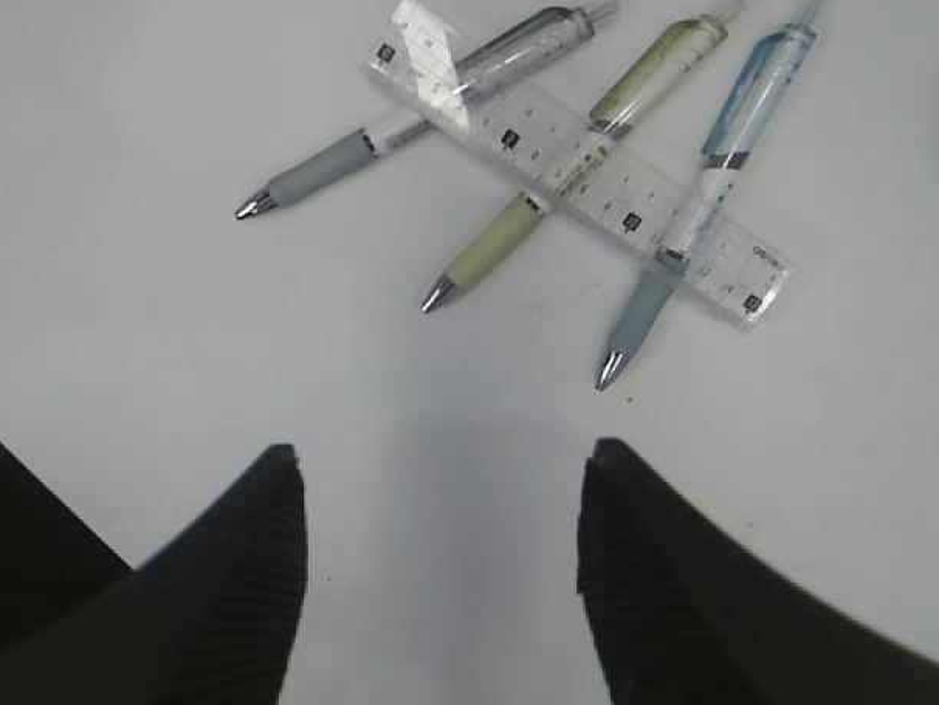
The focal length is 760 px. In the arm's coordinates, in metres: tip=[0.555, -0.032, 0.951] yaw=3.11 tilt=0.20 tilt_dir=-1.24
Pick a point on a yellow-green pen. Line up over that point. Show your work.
Yellow-green pen: at (493, 237)
Spot straight below the gripper: (463, 273)
Error right in the image ~ 0.011 m
Error up in the image ~ 0.013 m
Image right, in the arm's axes = (cos(yaw), sin(yaw)) = (cos(3.11), sin(3.11)) = (-1.000, 0.032)
Image up, in the arm's axes = (-sin(yaw), cos(yaw)) = (-0.032, -1.000)
Move = error right * image right + error up * image up = 0.011 * (-1.000, 0.032) + 0.013 * (-0.032, -1.000) = (-0.011, -0.013) m
Target = tip + move = (0.555, -0.032) + (-0.011, -0.013) = (0.544, -0.045) m
Distance to move = sqrt((-0.011)**2 + (-0.013)**2) = 0.017 m
Lined up already (within 0.02 m)? 0.017 < 0.02, so yes
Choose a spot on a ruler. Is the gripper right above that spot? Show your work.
Ruler: at (625, 206)
Spot straight below the gripper: (463, 273)
Error right in the image ~ 0.056 m
Error up in the image ~ 0.024 m
Image right, in the arm's axes = (cos(yaw), sin(yaw)) = (cos(3.11), sin(3.11)) = (-1.000, 0.032)
Image up, in the arm's axes = (-sin(yaw), cos(yaw)) = (-0.032, -1.000)
Move = error right * image right + error up * image up = 0.056 * (-1.000, 0.032) + 0.024 * (-0.032, -1.000) = (-0.057, -0.022) m
Target = tip + move = (0.555, -0.032) + (-0.057, -0.022) = (0.498, -0.054) m
Distance to move = sqrt((-0.057)**2 + (-0.022)**2) = 0.061 m
Lined up (within 0.02 m)? 0.061 >= 0.02, so no
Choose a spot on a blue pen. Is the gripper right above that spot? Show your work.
Blue pen: at (648, 295)
Spot straight below the gripper: (463, 273)
Error right in the image ~ 0.065 m
Error up in the image ~ -0.007 m
Image right, in the arm's axes = (cos(yaw), sin(yaw)) = (cos(3.11), sin(3.11)) = (-1.000, 0.032)
Image up, in the arm's axes = (-sin(yaw), cos(yaw)) = (-0.032, -1.000)
Move = error right * image right + error up * image up = 0.065 * (-1.000, 0.032) + (-0.007) * (-0.032, -1.000) = (-0.065, 0.009) m
Target = tip + move = (0.555, -0.032) + (-0.065, 0.009) = (0.490, -0.023) m
Distance to move = sqrt((-0.065)**2 + 0.009**2) = 0.066 m
Lined up (within 0.02 m)? 0.066 >= 0.02, so no
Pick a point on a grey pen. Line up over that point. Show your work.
Grey pen: at (354, 155)
Spot straight below the gripper: (463, 273)
Error right in the image ~ -0.038 m
Error up in the image ~ 0.042 m
Image right, in the arm's axes = (cos(yaw), sin(yaw)) = (cos(3.11), sin(3.11)) = (-1.000, 0.032)
Image up, in the arm's axes = (-sin(yaw), cos(yaw)) = (-0.032, -1.000)
Move = error right * image right + error up * image up = -0.038 * (-1.000, 0.032) + 0.042 * (-0.032, -1.000) = (0.037, -0.043) m
Target = tip + move = (0.555, -0.032) + (0.037, -0.043) = (0.592, -0.075) m
Distance to move = sqrt(0.037**2 + (-0.043)**2) = 0.057 m
Lined up already (within 0.02 m)? 0.057 >= 0.02, so no
